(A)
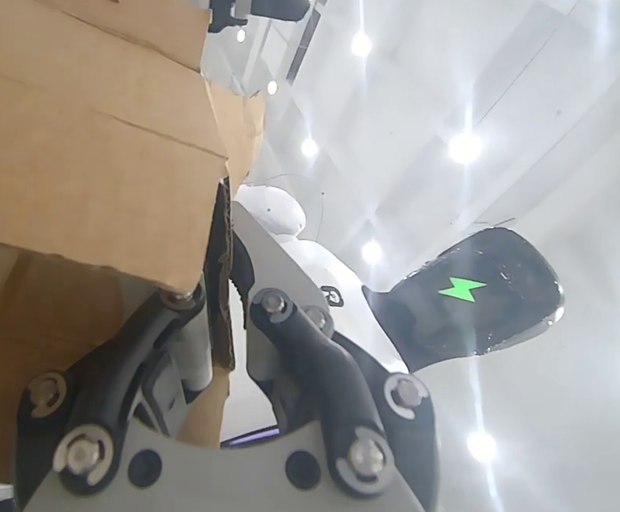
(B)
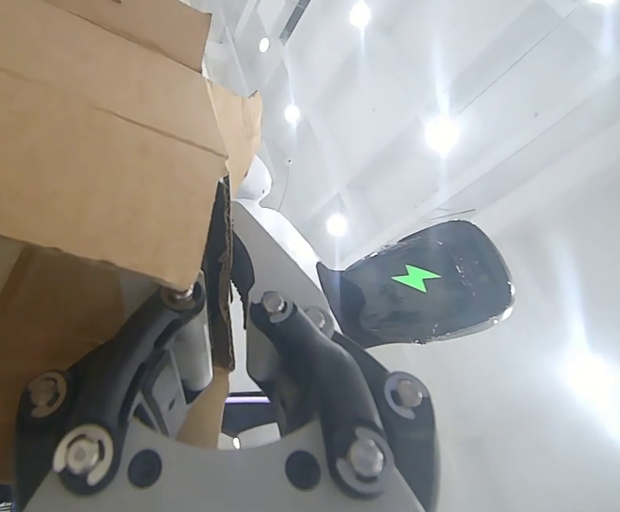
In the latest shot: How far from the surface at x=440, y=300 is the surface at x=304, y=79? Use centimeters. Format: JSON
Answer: {"result_cm": 559}
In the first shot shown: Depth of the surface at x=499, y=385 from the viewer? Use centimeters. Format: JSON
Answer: {"result_cm": 431}
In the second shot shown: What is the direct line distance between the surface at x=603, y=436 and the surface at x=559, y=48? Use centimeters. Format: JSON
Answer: {"result_cm": 365}
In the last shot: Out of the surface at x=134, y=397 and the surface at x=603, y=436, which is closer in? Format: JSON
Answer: {"result": "surface at x=134, y=397"}
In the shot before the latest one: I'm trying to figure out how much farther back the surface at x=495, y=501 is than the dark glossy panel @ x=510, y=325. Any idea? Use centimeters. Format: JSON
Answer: {"result_cm": 368}
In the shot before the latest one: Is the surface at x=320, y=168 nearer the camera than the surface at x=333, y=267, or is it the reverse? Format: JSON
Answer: {"result": "surface at x=333, y=267"}
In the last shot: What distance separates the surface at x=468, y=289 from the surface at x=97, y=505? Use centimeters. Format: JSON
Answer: {"result_cm": 56}
